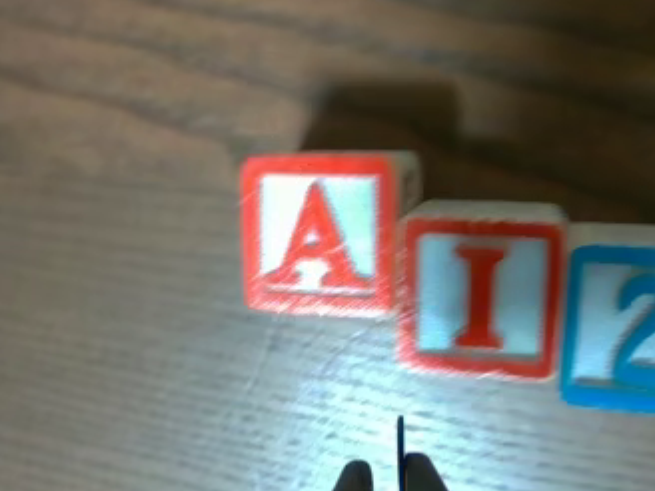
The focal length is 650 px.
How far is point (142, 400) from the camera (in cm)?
17.3
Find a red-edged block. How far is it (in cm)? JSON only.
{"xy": [484, 248], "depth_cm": 11.5}
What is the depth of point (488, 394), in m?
0.152
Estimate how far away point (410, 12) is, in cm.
13.9
